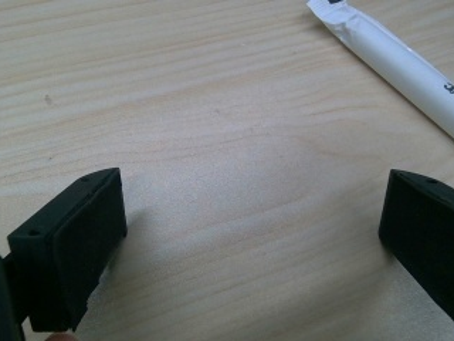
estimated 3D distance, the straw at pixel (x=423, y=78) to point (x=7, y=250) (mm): 160
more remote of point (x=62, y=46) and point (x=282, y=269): point (x=62, y=46)
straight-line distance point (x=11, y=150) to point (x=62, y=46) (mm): 57
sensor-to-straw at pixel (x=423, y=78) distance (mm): 120
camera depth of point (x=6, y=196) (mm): 105
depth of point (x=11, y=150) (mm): 114
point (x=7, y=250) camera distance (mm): 94
